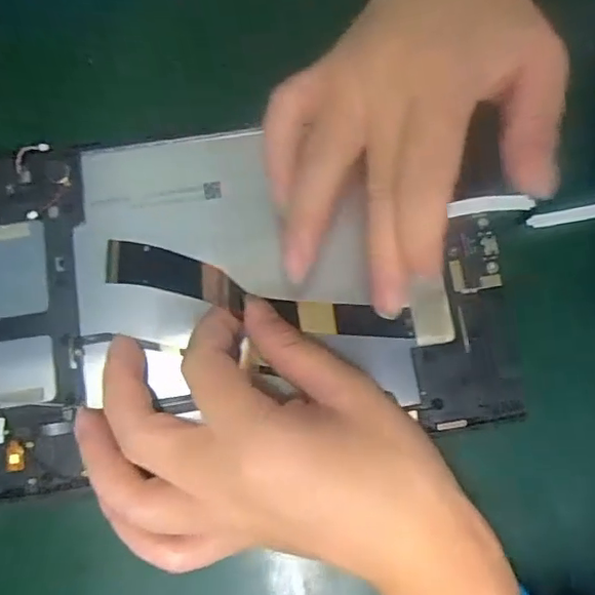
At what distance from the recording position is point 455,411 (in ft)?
0.80

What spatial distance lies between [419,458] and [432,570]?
39 mm

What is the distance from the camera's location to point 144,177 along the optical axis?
266 mm

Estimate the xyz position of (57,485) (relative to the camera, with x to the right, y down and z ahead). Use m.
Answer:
(-0.097, 0.077, 0.238)

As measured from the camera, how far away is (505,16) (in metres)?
0.22

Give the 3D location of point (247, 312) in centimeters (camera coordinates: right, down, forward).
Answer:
(-2.0, 0.6, 23.7)

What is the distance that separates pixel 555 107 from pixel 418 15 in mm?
63

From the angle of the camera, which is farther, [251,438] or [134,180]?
[134,180]

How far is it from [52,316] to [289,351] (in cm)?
10.6

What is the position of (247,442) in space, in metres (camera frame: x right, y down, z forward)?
(-0.017, 0.048, 0.195)

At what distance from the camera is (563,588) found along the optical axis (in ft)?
0.84

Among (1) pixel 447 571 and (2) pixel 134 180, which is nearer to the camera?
(1) pixel 447 571

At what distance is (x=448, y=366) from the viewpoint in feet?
0.81

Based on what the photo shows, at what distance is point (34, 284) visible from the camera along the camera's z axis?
0.26m

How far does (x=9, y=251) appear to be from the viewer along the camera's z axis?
259 millimetres

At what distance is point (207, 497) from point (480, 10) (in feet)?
0.68

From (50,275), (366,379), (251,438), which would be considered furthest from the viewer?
(50,275)

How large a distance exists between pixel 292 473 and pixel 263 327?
0.06 m

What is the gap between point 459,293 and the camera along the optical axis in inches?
10.01

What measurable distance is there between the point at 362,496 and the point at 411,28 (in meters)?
0.17

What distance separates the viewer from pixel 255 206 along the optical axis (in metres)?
0.27

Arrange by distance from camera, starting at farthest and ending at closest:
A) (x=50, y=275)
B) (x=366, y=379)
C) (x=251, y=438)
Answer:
(x=50, y=275) → (x=366, y=379) → (x=251, y=438)

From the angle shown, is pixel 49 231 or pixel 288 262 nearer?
pixel 288 262
